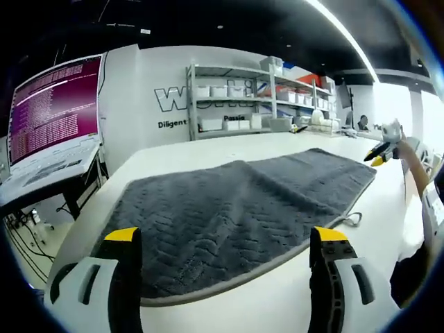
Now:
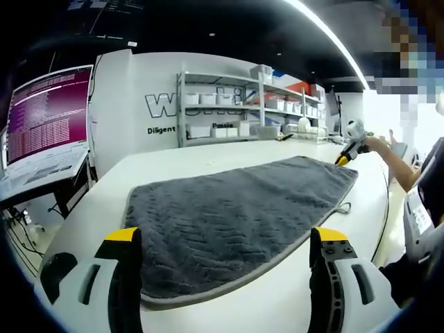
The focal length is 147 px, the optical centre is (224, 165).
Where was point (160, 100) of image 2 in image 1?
[170, 93]
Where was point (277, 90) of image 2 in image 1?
[288, 82]
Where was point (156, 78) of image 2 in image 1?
[165, 72]
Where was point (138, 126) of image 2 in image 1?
[148, 120]
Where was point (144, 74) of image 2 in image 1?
[153, 69]
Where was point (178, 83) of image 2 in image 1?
[188, 76]
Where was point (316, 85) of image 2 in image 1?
[326, 77]
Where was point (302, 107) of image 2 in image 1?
[313, 100]
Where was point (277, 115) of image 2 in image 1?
[288, 107]
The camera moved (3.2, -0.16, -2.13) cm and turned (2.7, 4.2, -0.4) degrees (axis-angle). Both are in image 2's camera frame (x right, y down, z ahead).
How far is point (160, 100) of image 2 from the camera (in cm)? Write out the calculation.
Same point in image 1: (170, 93)
Lens distortion: too large to triangulate
Depth by eye ≈ 232.9 cm
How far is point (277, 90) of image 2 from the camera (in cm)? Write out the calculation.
Same point in image 1: (288, 82)
Lens distortion: too large to triangulate
Depth by eye ≈ 302.0 cm
